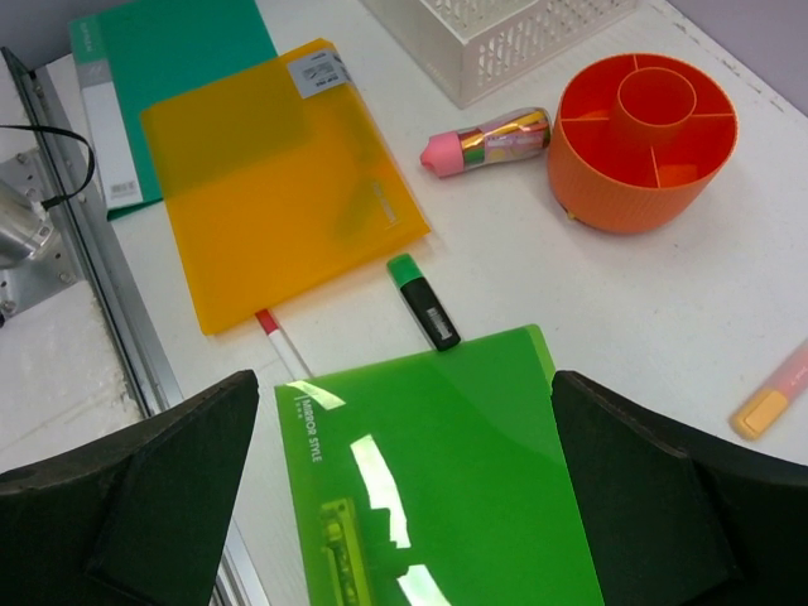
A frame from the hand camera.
Left of the end effector or right of it, where's the green folder at pixel (x=433, y=495)? right
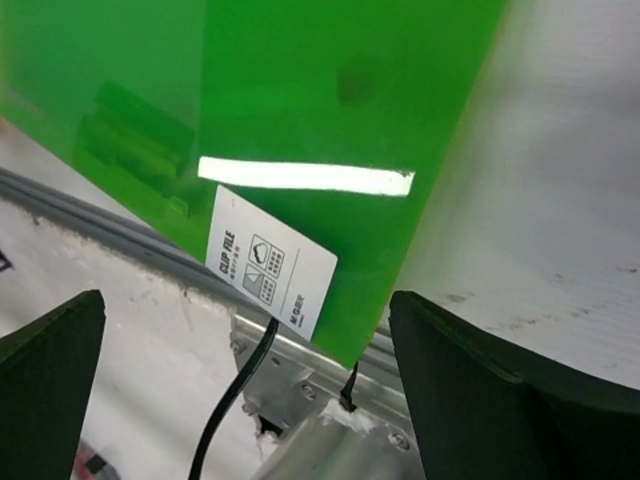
Left of the end effector or right of it, where's the green folder at pixel (x=163, y=34)? left
